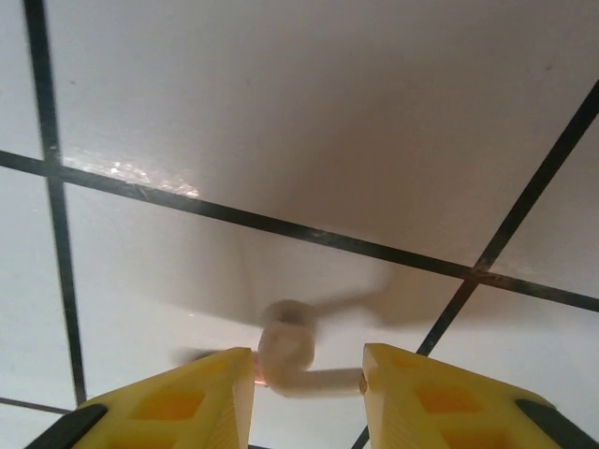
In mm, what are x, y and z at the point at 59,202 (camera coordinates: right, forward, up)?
(-55, 84, 6)

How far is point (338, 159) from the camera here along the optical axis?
7.5cm

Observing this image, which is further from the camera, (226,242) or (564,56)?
(226,242)

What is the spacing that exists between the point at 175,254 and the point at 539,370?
0.355 ft

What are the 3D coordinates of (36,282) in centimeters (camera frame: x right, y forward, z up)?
(-7.1, 9.9, -1.5)

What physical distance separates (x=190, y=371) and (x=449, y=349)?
71 mm

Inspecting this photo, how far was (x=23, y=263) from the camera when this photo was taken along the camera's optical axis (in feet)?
0.311

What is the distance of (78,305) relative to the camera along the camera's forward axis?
102mm

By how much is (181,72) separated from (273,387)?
0.253ft

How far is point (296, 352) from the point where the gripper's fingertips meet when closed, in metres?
0.005

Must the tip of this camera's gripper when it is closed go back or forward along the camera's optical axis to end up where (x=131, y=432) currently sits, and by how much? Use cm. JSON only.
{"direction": "back", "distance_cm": 3.6}

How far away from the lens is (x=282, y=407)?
0.406 feet

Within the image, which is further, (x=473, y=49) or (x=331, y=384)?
(x=331, y=384)

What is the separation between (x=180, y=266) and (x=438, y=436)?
67mm

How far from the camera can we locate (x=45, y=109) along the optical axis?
73 mm

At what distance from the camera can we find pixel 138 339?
10.9 cm

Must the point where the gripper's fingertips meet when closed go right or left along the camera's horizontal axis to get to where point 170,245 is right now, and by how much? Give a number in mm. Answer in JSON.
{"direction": "left", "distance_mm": 33}

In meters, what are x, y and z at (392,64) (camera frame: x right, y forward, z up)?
(0.016, 0.065, 0.029)

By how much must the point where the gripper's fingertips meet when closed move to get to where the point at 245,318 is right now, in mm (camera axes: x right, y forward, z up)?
(-17, 8, 10)

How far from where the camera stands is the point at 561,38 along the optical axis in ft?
0.201

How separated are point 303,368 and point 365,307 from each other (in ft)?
0.077

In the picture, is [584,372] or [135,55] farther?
[584,372]

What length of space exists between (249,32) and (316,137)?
0.072 ft

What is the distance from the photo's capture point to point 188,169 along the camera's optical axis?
0.078 metres

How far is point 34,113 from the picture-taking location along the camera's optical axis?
2.88 inches
